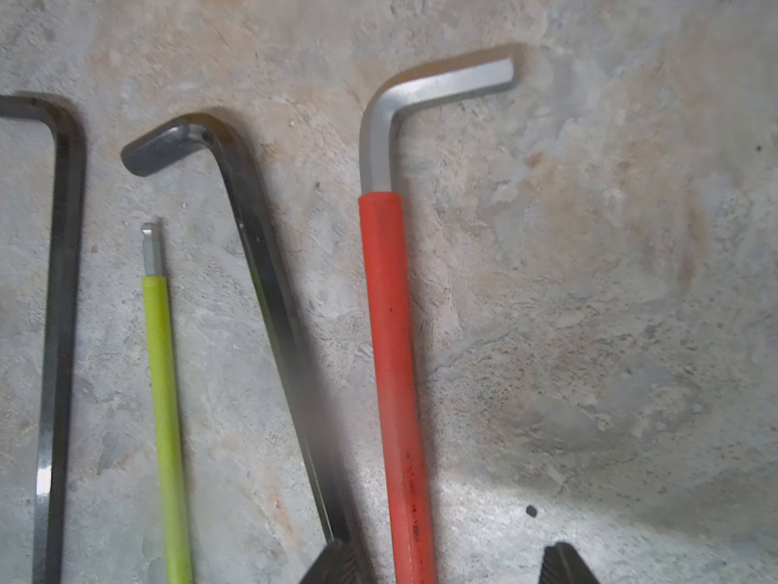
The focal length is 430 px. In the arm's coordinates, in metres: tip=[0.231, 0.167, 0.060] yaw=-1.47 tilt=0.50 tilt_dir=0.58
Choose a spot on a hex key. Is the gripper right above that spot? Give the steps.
Hex key: pixel (25, 108)
Going straight down, the gripper lands at: (488, 468)
Offset right in the image: about -0.183 m
Offset up in the image: about 0.121 m
Image right, in the arm's axes = (cos(yaw), sin(yaw)) = (cos(-1.47), sin(-1.47)) = (0.101, -0.995)
Image up, in the arm's axes = (-sin(yaw), cos(yaw)) = (0.995, 0.101)
Move = offset right * image right + offset up * image up = -0.183 * (0.101, -0.995) + 0.121 * (0.995, 0.101) = (0.102, 0.194) m
Goal = tip + move = (0.231, 0.167) + (0.102, 0.194) = (0.333, 0.361) m
Distance to move = sqrt(0.102^2 + 0.194^2) = 0.219 m
Lined up (within 0.02 m)? 0.219 >= 0.02, so no
